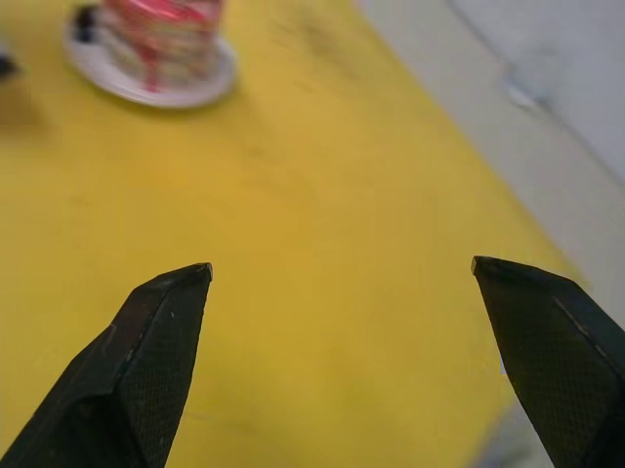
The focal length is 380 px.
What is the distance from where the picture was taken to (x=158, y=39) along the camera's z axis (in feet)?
0.774

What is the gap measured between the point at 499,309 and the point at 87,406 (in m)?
0.087

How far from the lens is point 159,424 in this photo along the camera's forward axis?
2.69 inches

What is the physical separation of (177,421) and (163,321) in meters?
0.023

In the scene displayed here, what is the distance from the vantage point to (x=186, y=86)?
10.49 inches

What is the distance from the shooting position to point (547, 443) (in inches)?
2.83

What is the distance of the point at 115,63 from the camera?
0.260 meters

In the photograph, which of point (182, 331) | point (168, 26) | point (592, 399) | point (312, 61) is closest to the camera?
point (592, 399)

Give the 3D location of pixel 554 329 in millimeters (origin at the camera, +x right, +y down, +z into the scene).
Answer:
(45, 19, 70)

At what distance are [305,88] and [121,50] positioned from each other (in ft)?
0.544

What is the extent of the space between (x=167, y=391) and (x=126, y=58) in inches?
9.98

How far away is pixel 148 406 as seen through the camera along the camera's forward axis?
0.212 ft

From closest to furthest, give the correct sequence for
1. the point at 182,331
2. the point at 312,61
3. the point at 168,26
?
the point at 182,331 < the point at 168,26 < the point at 312,61

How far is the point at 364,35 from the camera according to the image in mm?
457

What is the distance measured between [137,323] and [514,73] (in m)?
0.714

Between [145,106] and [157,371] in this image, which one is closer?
[157,371]

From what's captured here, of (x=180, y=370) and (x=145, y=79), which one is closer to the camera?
(x=180, y=370)

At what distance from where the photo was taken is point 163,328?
71 mm

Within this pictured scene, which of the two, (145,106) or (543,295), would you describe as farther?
(145,106)

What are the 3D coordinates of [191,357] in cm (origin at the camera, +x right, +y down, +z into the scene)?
(-2.9, 3.0, 8.8)

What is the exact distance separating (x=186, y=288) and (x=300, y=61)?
0.349 m

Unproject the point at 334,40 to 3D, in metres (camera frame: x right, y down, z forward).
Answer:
(0.023, -0.215, 0.425)

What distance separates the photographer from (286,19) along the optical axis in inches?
16.14
